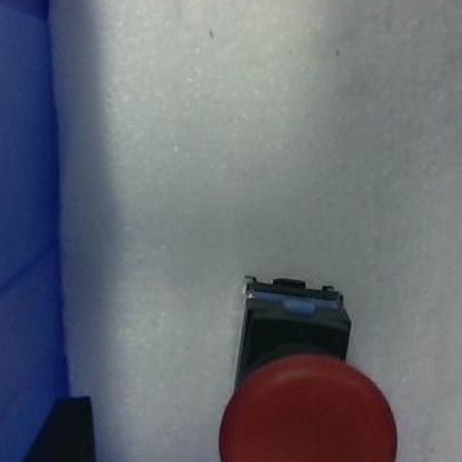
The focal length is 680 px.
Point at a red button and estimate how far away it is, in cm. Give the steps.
Location: (307, 443)
Endpoints: (220, 438), (395, 438)
Span in the image = 395 - 220 = 175 px
True span ~ 4.3 cm
Depth = focal length * true span / span in the image = 680 * 4.3 / 175 = 16.7 cm
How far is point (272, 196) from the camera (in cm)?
23.5
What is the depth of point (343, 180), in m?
0.235
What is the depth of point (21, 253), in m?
0.203
